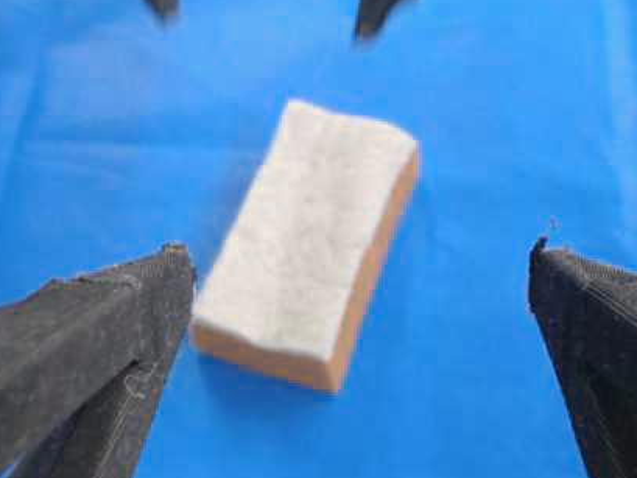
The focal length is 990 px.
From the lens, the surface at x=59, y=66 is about 45.2 cm away.
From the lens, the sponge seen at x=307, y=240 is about 36.5 cm away.
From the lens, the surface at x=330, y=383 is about 35.6 cm away.
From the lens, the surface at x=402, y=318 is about 37.7 cm away.
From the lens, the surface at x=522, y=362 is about 36.5 cm away.
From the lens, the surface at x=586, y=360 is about 13.8 cm away.
